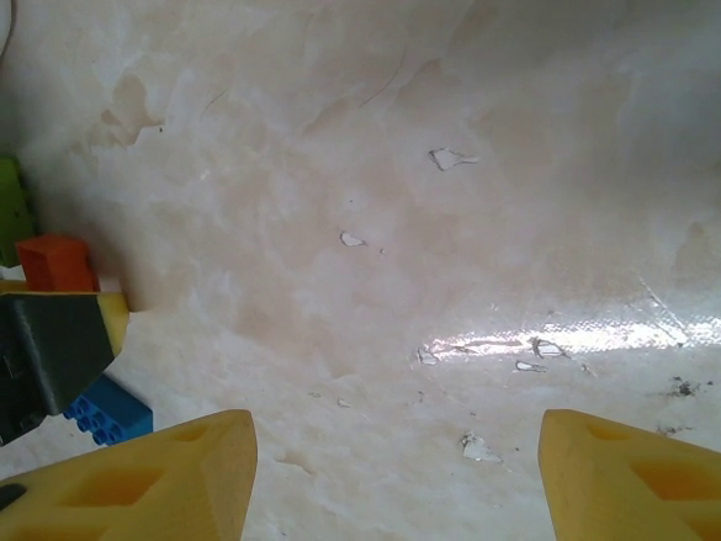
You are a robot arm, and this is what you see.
Query: From the camera's perspective, should a hand pushing the orange brick at (56, 264) sideways away from the gripper start on its right or left side?
Result: Right
Query: If the camera had to dodge the blue lego at (105, 410), which way should it dodge, right or left?
Result: Right
